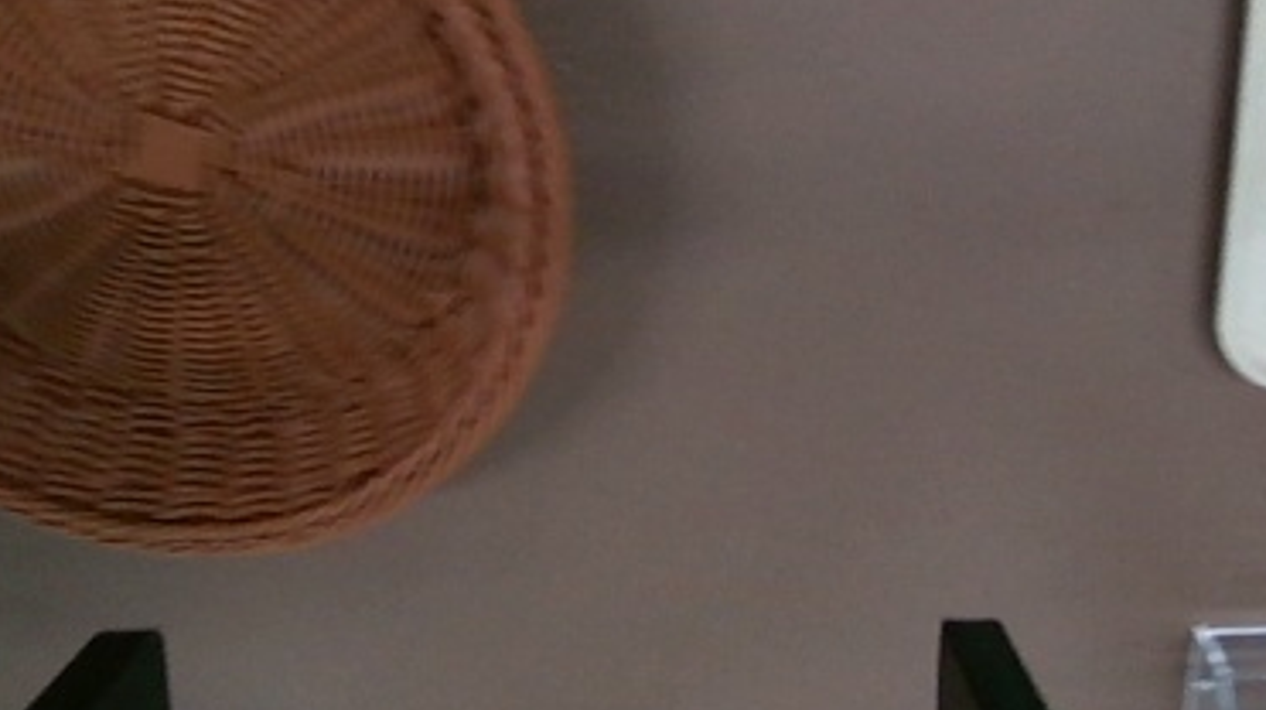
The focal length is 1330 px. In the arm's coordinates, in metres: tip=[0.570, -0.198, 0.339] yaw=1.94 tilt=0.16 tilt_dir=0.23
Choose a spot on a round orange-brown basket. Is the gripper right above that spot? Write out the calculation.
Round orange-brown basket: at (145, 131)
Where the gripper would land: (708, 52)
Offset right in the image ≈ -0.203 m
Offset up in the image ≈ -0.023 m
Image right, in the arm's axes = (cos(yaw), sin(yaw)) = (cos(1.94), sin(1.94)) = (-0.361, 0.933)
Image up, in the arm's axes = (-sin(yaw), cos(yaw)) = (-0.933, -0.361)
Move = offset right × image right + offset up × image up = -0.203 × (-0.361, 0.933) + (-0.023) × (-0.933, -0.361) = (0.095, -0.181) m
New position = tip + move = (0.570, -0.198) + (0.095, -0.181) = (0.665, -0.379) m
Length of the move = √(0.095² + (-0.181)²) = 0.204 m
Lined up (within 0.02 m)? 0.204 ≥ 0.02, so no
